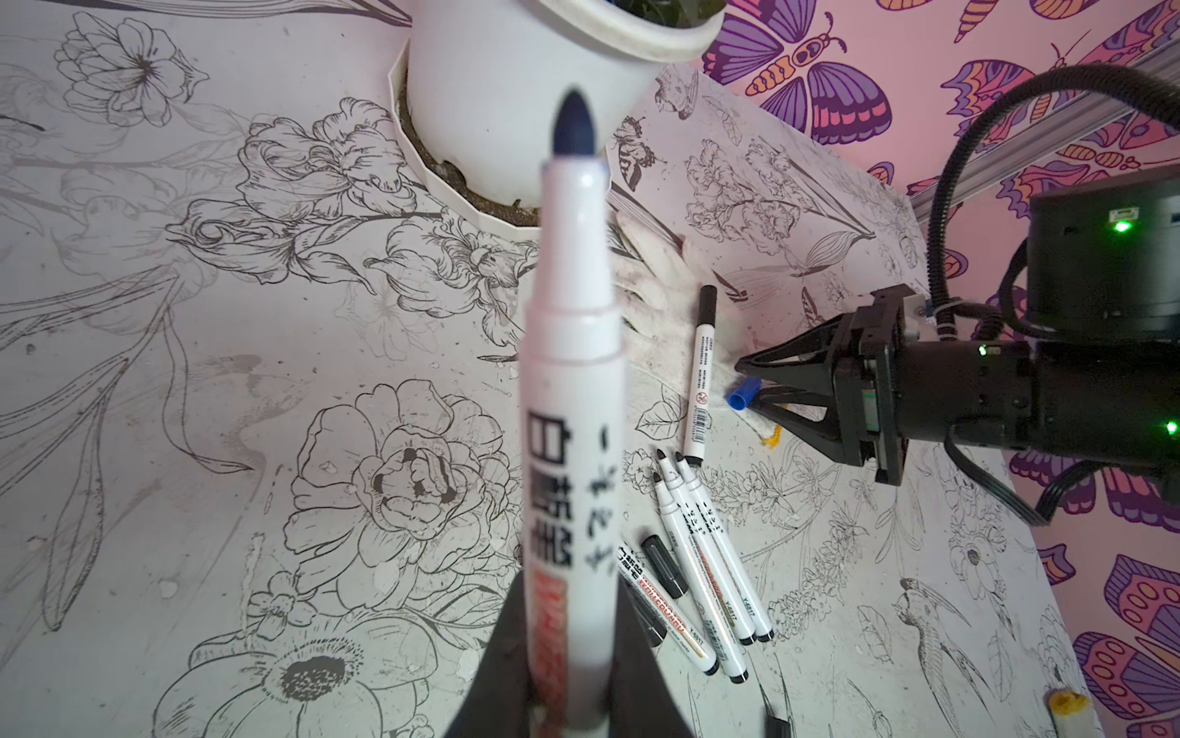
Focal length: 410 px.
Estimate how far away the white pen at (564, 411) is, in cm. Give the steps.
Physical size ≈ 1.2 cm
Opposite edges: (522, 411), (624, 411)
Size in the image = 624 − 522 = 102 px
Distance from the camera = focal length × physical size / size in the image = 410 × 1.2 / 102 = 4.8 cm
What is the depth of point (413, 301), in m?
0.244
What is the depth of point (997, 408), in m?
0.213
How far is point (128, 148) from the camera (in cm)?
20.1
